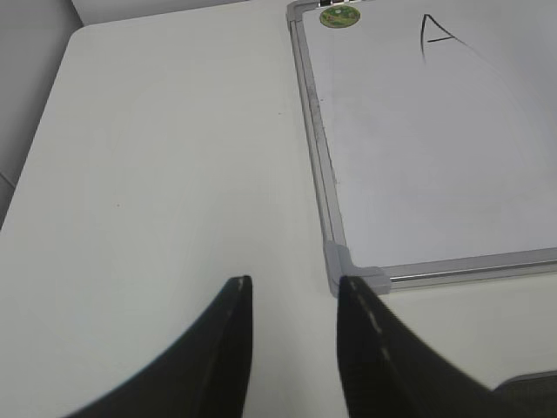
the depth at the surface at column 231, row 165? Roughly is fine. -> 467 mm
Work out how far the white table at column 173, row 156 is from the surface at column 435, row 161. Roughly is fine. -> 282 mm
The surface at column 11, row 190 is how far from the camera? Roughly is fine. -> 505 mm
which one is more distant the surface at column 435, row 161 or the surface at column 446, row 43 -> the surface at column 446, row 43
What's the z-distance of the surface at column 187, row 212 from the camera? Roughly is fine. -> 434 mm
